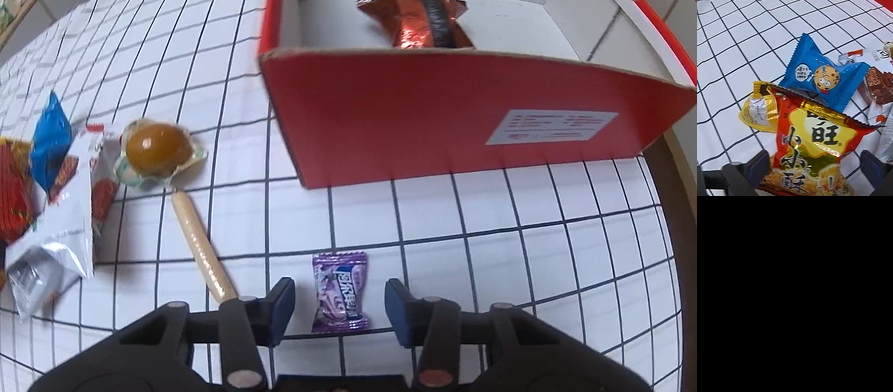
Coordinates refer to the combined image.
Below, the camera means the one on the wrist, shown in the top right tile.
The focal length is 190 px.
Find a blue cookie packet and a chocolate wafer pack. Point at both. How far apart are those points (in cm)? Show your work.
Blue cookie packet: pixel (824, 74), depth ≈ 18.4 cm
Chocolate wafer pack: pixel (880, 86), depth ≈ 20.0 cm
Difference in the image plane ≈ 6.3 cm
Depth difference = 20.0 - 18.4 = 1.6 cm
Distance = √(difference in the image plane² + depth difference²) = √(6.3² + 1.6²) = 6.5 cm
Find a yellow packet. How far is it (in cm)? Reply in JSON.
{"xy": [758, 111], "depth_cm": 16.8}
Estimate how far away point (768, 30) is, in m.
0.272
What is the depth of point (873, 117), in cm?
19.8
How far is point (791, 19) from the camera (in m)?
0.287
